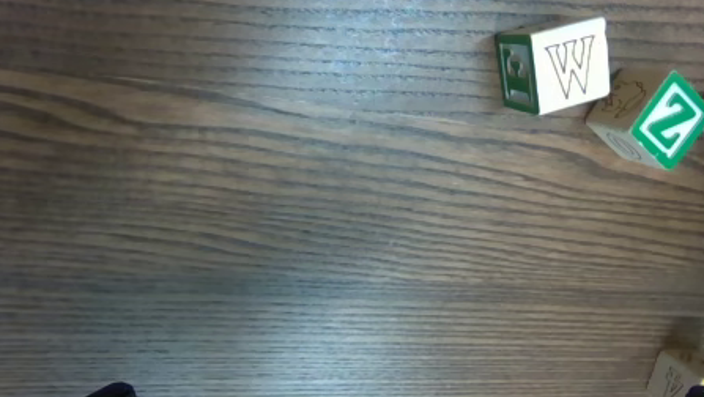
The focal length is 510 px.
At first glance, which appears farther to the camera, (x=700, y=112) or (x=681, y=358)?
(x=681, y=358)

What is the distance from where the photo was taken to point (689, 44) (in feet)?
0.727

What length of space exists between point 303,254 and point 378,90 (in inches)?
2.88

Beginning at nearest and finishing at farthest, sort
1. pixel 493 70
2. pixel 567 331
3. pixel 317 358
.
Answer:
pixel 493 70 → pixel 317 358 → pixel 567 331

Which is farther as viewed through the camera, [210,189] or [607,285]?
[607,285]

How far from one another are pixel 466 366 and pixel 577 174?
0.107 meters

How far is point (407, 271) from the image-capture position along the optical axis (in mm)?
226

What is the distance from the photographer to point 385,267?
0.732 ft

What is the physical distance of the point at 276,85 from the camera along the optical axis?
0.196m

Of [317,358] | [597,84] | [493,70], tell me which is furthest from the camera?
[317,358]

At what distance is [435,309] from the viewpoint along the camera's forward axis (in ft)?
0.766

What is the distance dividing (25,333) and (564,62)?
22.6 centimetres

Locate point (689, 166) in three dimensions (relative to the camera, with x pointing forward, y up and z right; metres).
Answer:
(0.239, 0.016, 0.167)

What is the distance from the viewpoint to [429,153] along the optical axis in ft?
0.699

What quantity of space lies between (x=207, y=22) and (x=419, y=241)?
118mm

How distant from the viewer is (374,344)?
232 mm

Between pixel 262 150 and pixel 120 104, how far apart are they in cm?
5.0

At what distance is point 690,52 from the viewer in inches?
8.77

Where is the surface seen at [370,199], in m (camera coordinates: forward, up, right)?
(0.214, -0.001, 0.008)

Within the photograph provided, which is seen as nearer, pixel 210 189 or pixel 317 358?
pixel 210 189

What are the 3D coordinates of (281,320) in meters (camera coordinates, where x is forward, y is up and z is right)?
(0.221, -0.053, -0.030)

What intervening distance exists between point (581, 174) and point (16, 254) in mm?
232

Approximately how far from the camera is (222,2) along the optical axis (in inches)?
7.31
